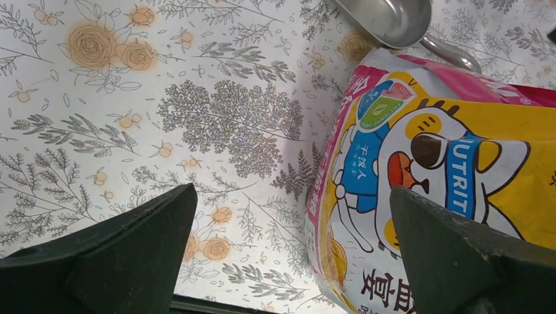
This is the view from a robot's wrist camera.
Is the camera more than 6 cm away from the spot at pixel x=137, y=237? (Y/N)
Y

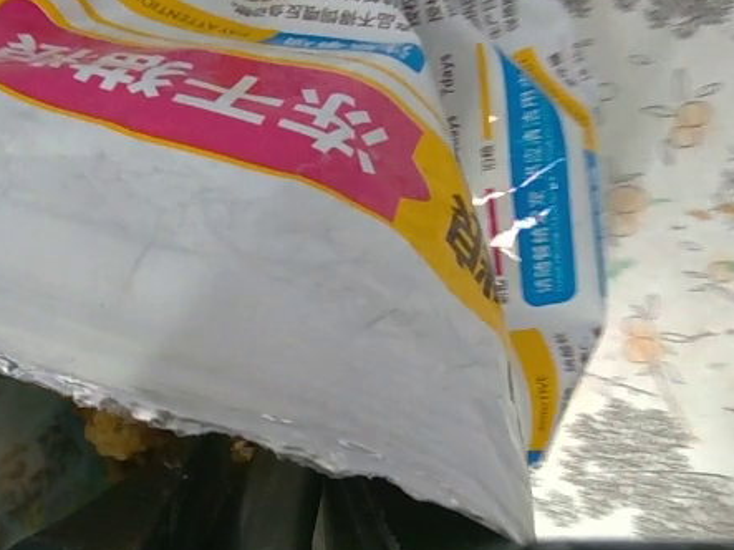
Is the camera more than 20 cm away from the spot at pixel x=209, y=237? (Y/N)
N

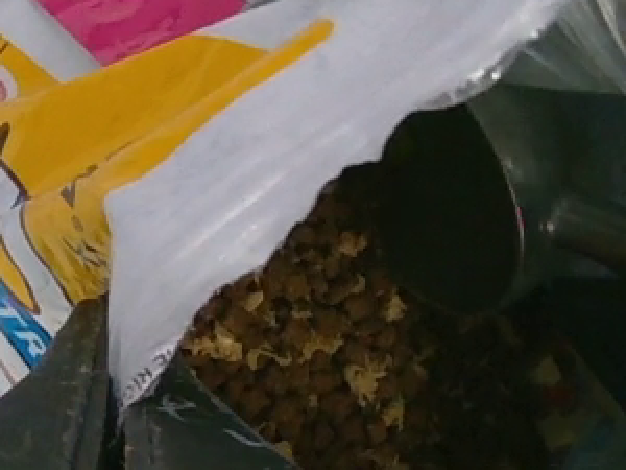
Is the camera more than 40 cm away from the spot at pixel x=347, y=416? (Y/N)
N

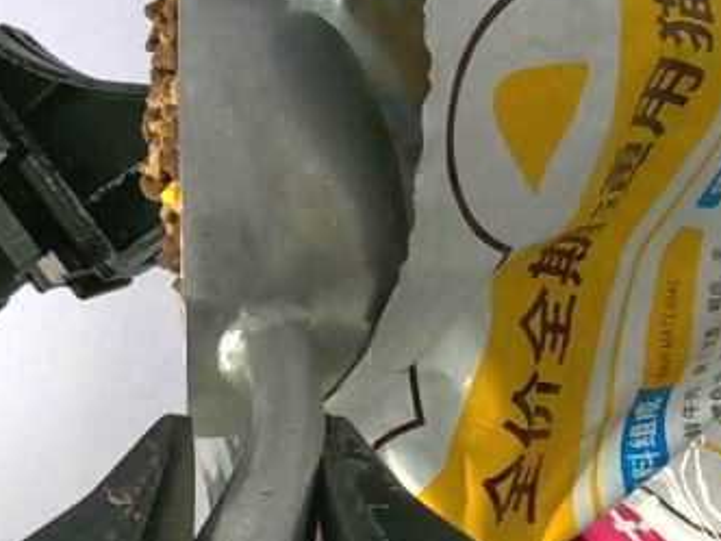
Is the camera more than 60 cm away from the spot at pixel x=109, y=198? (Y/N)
N

